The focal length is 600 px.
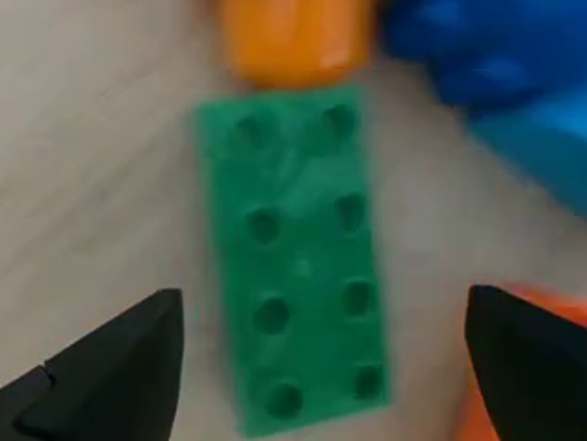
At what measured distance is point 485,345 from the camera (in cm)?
9.9

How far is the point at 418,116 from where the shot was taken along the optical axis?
13.9 cm

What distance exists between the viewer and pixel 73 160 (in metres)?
0.118

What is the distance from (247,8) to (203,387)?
0.078 m

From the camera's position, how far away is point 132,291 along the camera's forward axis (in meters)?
0.124

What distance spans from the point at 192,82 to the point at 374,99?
41 millimetres

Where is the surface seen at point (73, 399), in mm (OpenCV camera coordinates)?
(-24, 19, 65)

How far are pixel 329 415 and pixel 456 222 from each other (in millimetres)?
56

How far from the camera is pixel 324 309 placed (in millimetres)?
115

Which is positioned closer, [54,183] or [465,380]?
[54,183]

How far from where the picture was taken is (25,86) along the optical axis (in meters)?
0.114

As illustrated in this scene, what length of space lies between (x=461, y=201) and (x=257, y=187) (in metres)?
0.058

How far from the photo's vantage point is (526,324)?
0.088 metres

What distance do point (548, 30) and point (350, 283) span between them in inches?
2.22

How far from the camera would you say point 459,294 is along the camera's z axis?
0.146 m

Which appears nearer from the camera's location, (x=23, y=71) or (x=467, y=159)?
(x=23, y=71)

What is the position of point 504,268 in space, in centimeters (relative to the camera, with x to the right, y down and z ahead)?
(5.1, 1.2, 14.9)

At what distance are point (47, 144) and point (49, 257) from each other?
0.023 meters

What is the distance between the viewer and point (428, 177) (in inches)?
5.56

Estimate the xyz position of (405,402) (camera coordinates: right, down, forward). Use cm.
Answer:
(2.6, 4.3, 14.4)
